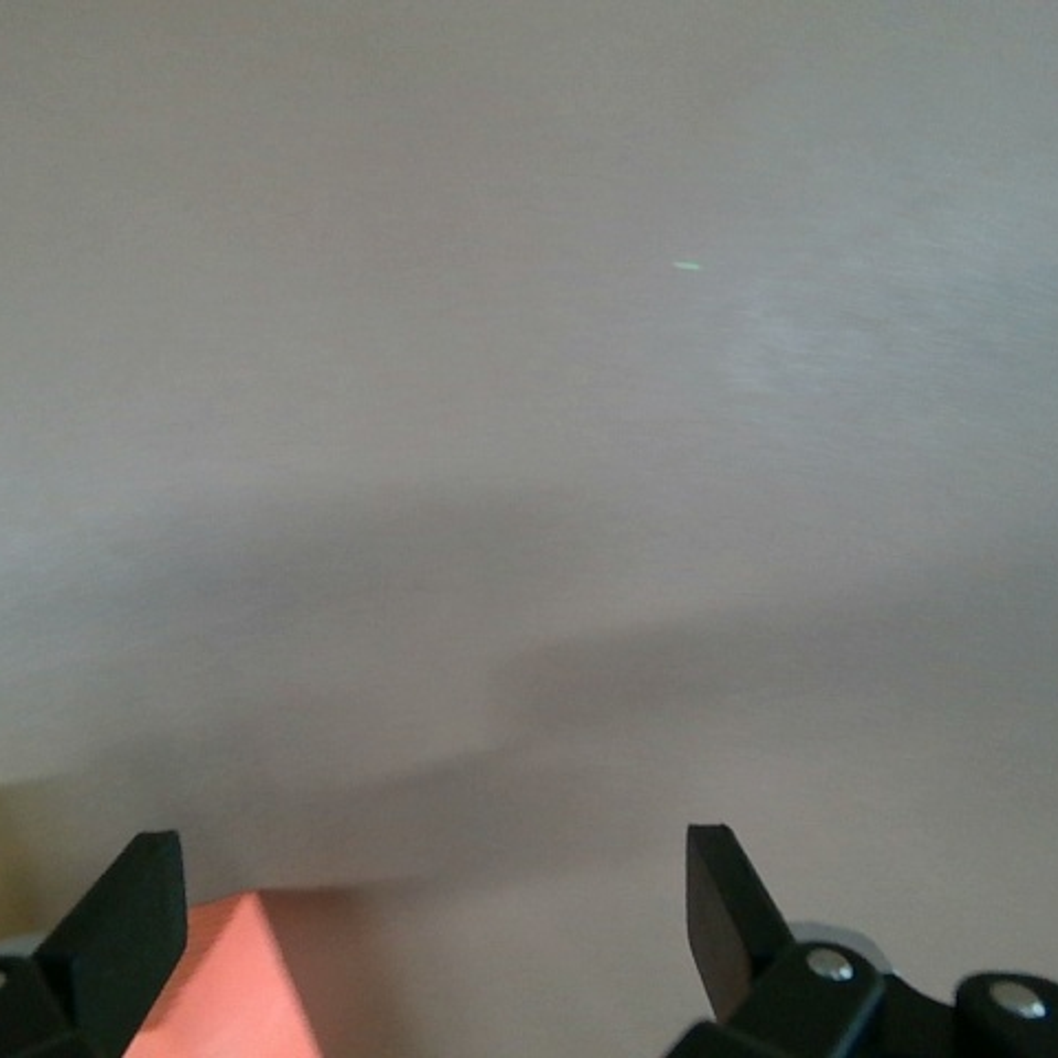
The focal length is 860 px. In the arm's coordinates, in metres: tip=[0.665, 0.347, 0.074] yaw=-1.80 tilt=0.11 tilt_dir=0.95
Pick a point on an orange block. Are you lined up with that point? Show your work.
Orange block: pixel (212, 984)
Going straight down, the gripper lands at: (479, 723)
Gap right in the picture ≈ -0.065 m
Gap up in the picture ≈ -0.057 m
Picture right, in the arm's axes = (cos(yaw), sin(yaw)) = (cos(-1.80), sin(-1.80)) = (-0.227, -0.974)
Picture up, in the arm's axes = (-sin(yaw), cos(yaw)) = (0.974, -0.227)
Move = gap right × picture right + gap up × picture up = -0.065 × (-0.227, -0.974) + (-0.057) × (0.974, -0.227) = (-0.041, 0.076) m
New position = tip + move = (0.665, 0.347) + (-0.041, 0.076) = (0.624, 0.423) m
Length of the move = √((-0.041)² + 0.076²) = 0.086 m
Lined up (within 0.02 m)? 0.086 ≥ 0.02, so no
